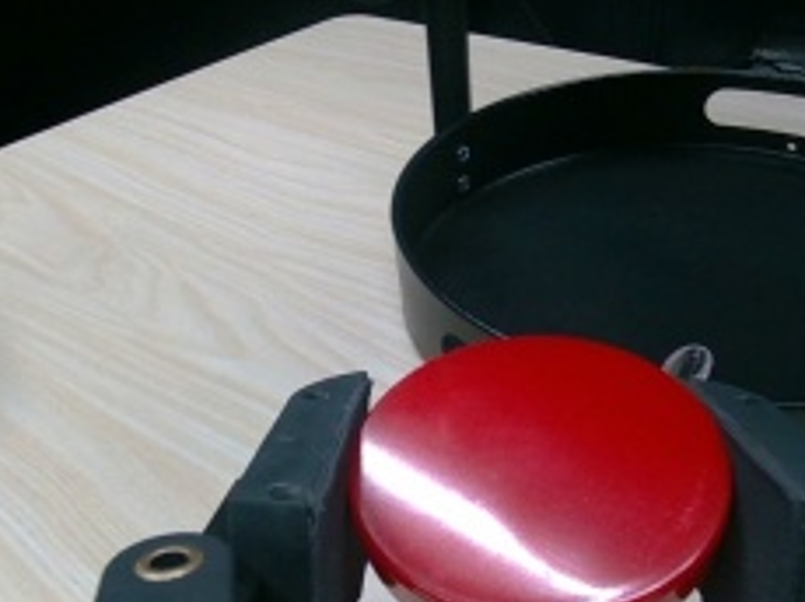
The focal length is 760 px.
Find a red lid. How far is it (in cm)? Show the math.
Position in the image: (544, 481)
Edge pixels: (355, 493), (729, 493)
Apparent size = 729 - 355 = 374 px
Physical size ~ 3.9 cm
Depth = focal length * physical size / apparent size = 760 * 3.9 / 374 = 7.9 cm
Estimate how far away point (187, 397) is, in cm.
28.1
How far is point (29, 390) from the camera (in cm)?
29.0
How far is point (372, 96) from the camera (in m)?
0.50
